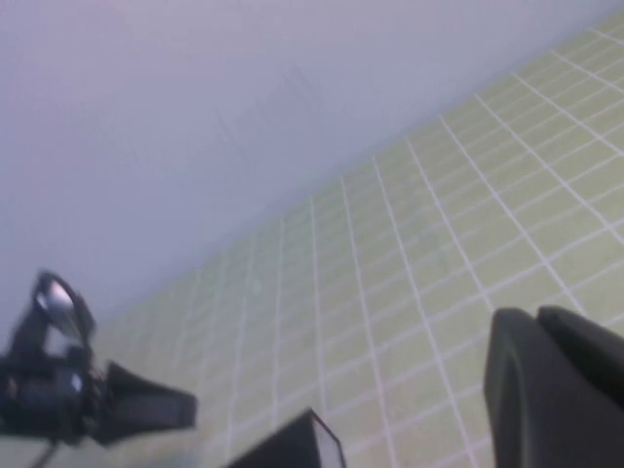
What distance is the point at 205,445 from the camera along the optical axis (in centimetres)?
52.2

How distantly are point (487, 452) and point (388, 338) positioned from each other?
145mm

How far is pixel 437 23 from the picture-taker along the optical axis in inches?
27.39

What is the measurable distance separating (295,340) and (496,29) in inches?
17.32

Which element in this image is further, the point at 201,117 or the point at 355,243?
the point at 201,117

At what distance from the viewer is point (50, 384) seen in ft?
1.332

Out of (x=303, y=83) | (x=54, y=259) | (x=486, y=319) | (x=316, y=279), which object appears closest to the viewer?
(x=486, y=319)

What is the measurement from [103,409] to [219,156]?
1.371 feet

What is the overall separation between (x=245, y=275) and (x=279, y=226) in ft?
0.311

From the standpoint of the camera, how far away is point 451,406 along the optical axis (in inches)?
15.23

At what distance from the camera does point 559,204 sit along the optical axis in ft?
1.579

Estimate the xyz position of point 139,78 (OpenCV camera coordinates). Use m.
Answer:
(-0.203, -0.200, 0.709)

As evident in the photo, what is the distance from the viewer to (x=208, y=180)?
779 mm

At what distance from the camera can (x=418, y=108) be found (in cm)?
74.5

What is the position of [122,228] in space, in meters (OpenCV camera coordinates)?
(-0.256, -0.025, 0.808)

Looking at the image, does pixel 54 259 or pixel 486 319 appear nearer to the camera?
pixel 486 319

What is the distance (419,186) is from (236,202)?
0.263 metres

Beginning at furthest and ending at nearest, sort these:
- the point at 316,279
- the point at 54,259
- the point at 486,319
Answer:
the point at 54,259 → the point at 316,279 → the point at 486,319

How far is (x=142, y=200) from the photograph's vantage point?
0.789 m

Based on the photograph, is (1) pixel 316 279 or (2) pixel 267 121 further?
(2) pixel 267 121

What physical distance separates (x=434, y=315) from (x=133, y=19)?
479 millimetres

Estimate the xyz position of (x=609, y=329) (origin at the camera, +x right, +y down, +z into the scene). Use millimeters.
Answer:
(180, 50, 359)

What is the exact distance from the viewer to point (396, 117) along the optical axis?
74.9cm
